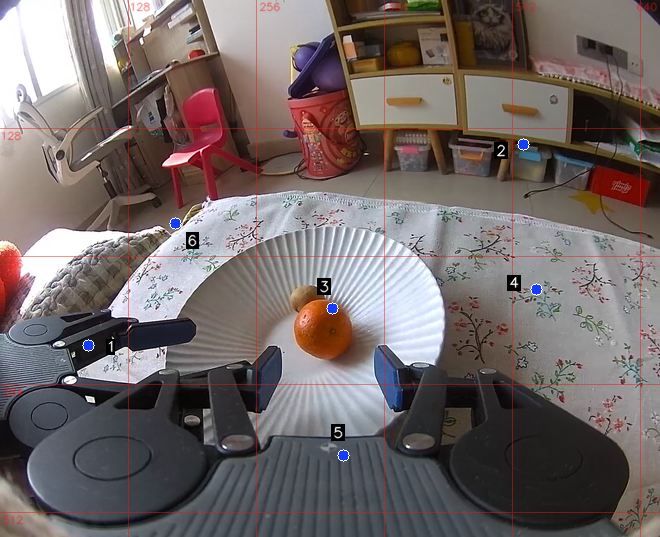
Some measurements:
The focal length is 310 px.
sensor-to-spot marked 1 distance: 14 cm
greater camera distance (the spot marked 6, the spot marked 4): the spot marked 6
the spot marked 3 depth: 21 cm
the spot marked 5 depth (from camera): 5 cm
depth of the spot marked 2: 84 cm
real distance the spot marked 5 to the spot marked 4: 26 cm
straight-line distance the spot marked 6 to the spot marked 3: 134 cm
